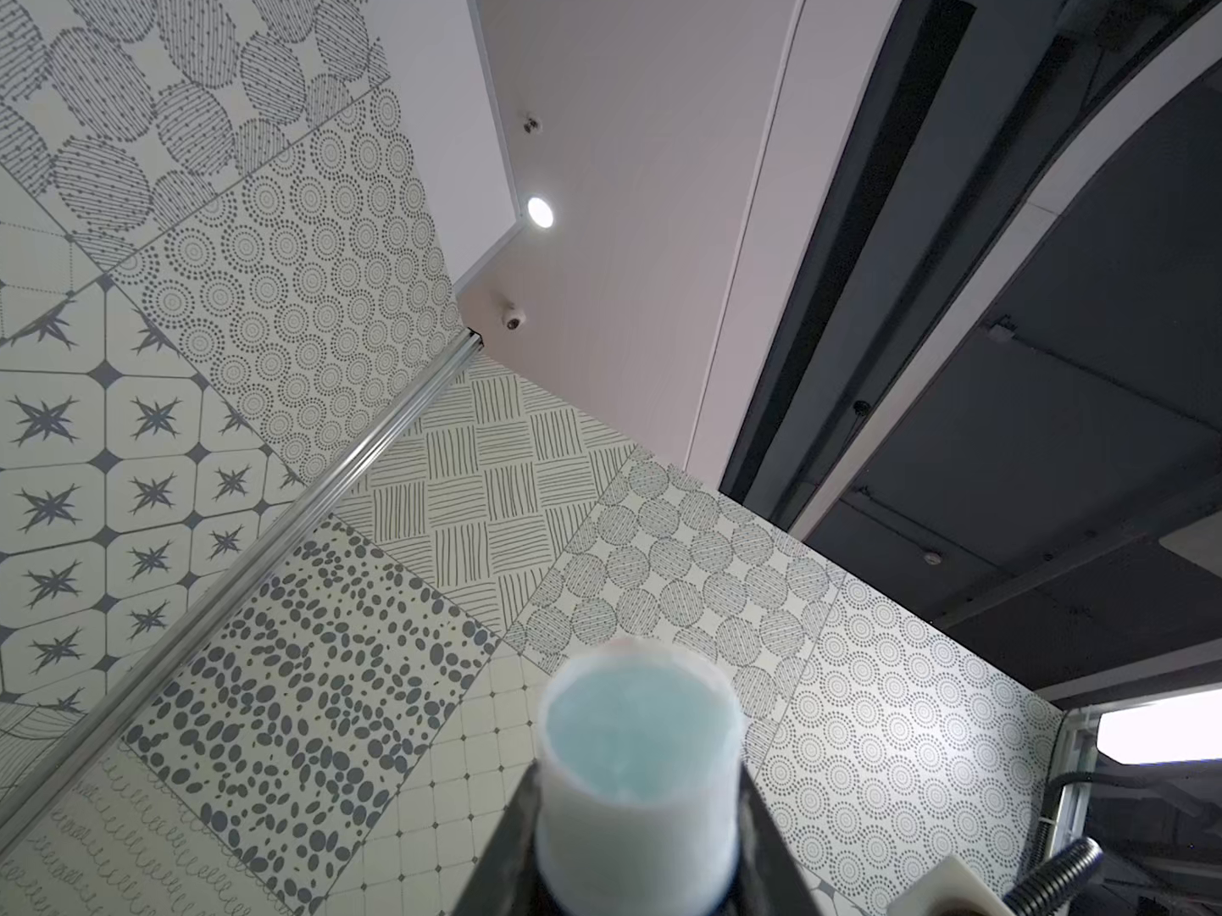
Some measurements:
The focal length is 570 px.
Width-wise, the pale blue glue comes in at 1.7 cm.
The distance from the camera to the pale blue glue is 6.6 cm.
